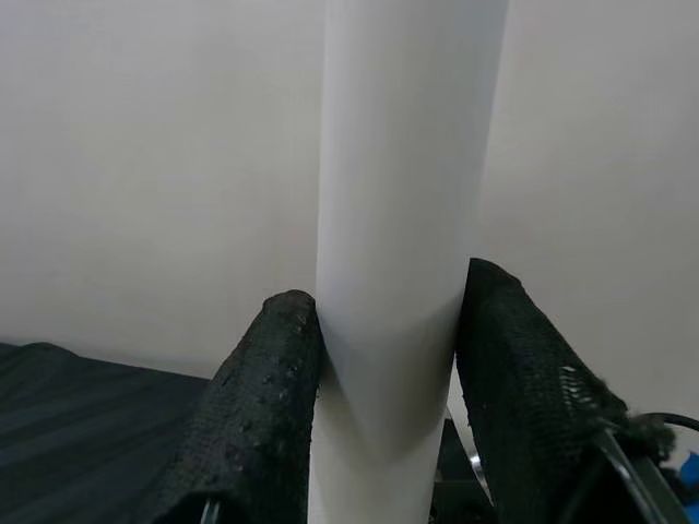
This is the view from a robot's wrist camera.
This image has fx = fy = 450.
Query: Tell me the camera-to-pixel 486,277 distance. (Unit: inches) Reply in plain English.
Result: 3.3 in.
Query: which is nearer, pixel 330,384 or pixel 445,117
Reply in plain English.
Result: It's pixel 445,117.
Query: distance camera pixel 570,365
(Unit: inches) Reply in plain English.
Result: The camera is 2.4 in from pixel 570,365.
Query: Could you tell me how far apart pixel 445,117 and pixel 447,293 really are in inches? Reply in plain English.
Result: Estimated: 1.2 in.
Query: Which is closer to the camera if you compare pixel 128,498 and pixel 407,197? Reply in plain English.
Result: It looks like pixel 407,197 is nearer.
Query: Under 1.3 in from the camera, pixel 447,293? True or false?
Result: False
